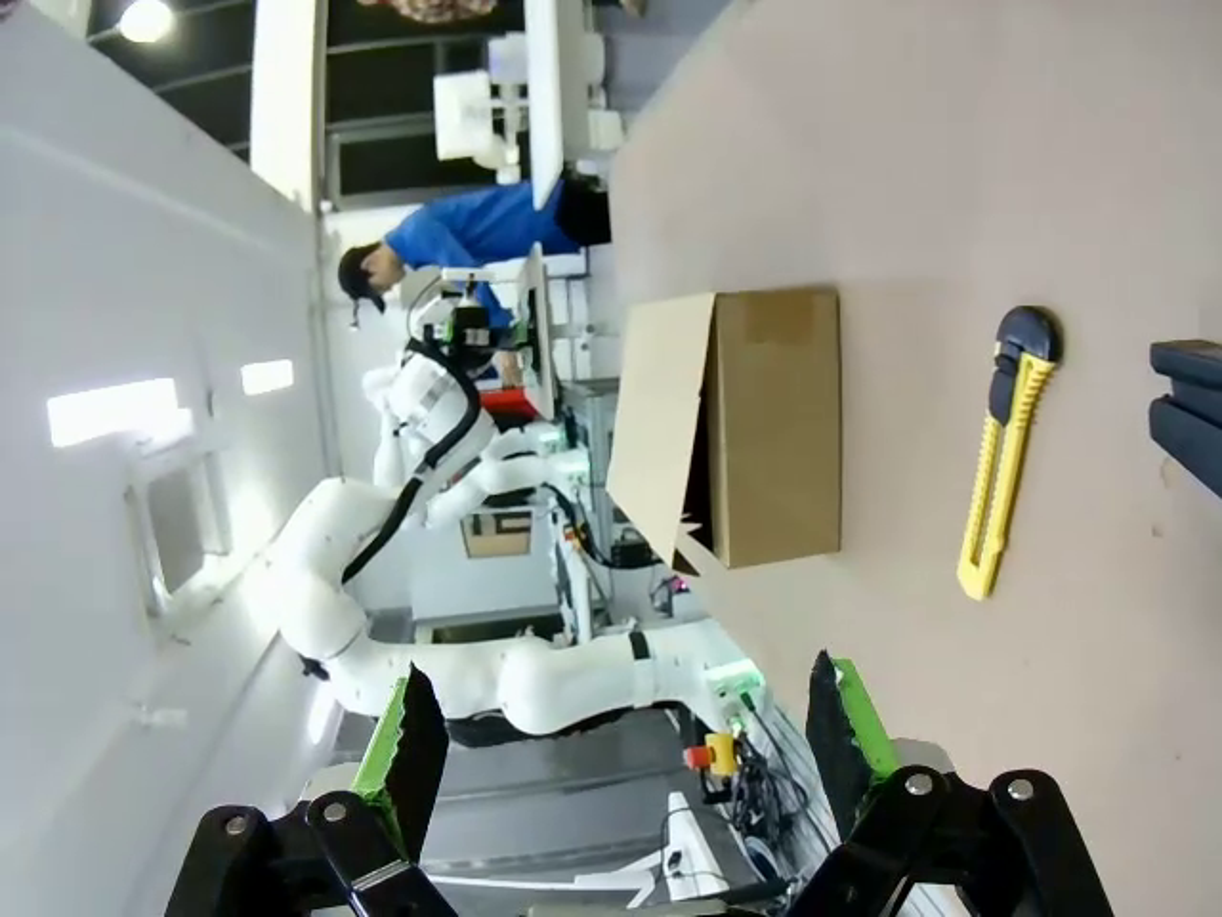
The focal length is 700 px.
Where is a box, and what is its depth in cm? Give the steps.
Position in the image: (728, 419)
Edge pixels: (723, 293), (723, 562)
Span in pixels = 562 - 293 = 269 px
True span: about 17.6 cm
Distance from the camera = focal length * true span / span in pixels = 700 * 17.6 / 269 = 45.8 cm
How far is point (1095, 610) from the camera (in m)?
0.24
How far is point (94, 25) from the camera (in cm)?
358.5
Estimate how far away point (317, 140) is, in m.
5.49
